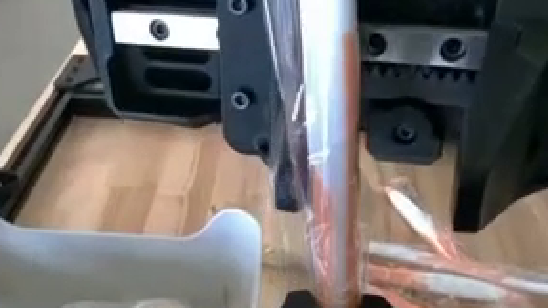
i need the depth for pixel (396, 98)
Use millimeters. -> Pixel (396, 98) sits about 169 millimeters away.
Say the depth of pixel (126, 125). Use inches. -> Looks like 22.4 inches.
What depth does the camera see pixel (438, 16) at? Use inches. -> It's about 6.2 inches away.
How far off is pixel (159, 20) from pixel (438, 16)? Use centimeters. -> The distance is about 7.7 centimeters.
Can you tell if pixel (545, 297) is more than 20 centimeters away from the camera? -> yes
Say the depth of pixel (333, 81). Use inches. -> About 3.7 inches.
